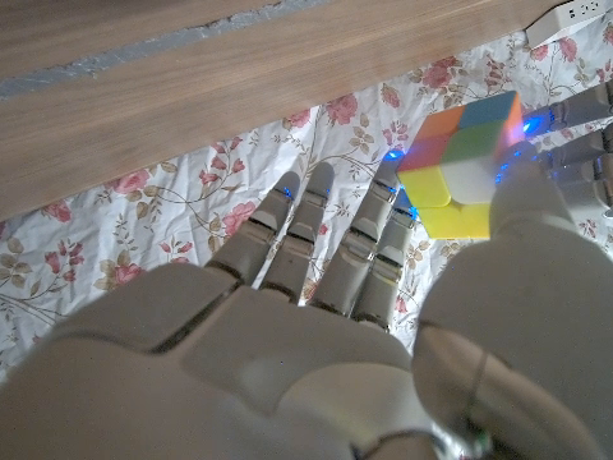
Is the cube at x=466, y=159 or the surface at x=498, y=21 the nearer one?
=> I'd say the cube at x=466, y=159.
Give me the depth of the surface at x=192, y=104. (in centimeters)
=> Somewhere near 36.1 cm.
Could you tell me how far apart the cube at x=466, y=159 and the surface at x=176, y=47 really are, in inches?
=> Around 10.1 in, point to point.
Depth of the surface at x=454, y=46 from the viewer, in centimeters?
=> I'd say 50.8 cm.
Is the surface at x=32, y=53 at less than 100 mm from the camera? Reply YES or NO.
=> NO
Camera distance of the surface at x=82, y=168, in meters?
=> It's about 0.416 m away.
